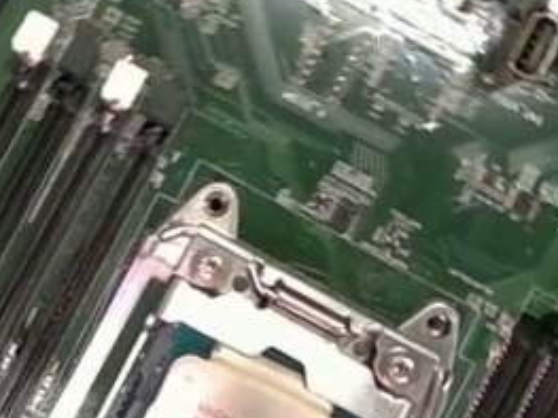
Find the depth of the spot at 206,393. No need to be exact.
Approx. 18 cm
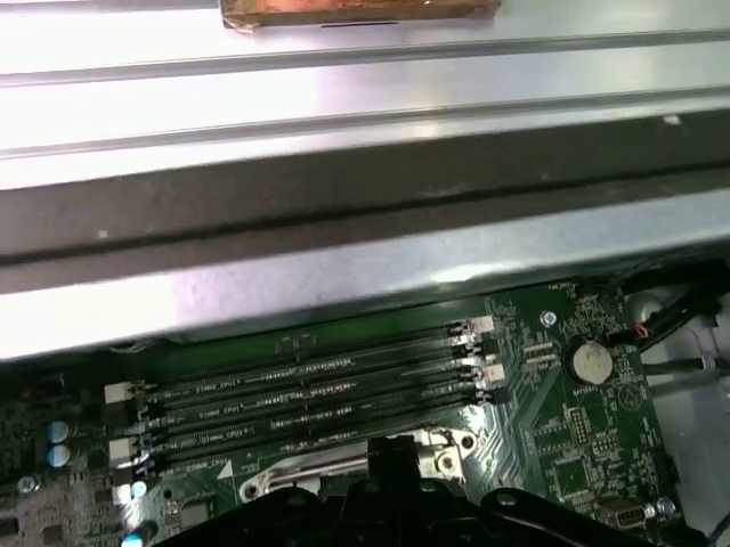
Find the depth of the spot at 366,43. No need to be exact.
Approx. 25 cm
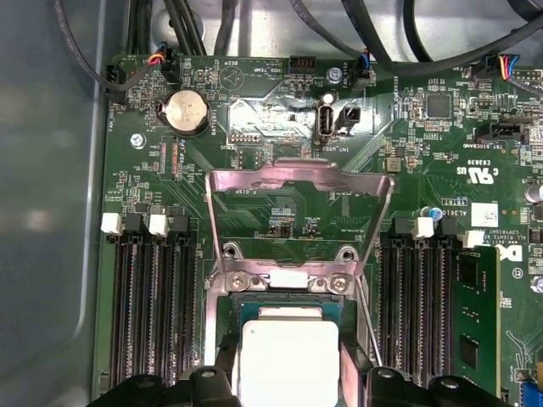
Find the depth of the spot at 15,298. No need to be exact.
Approx. 11 cm
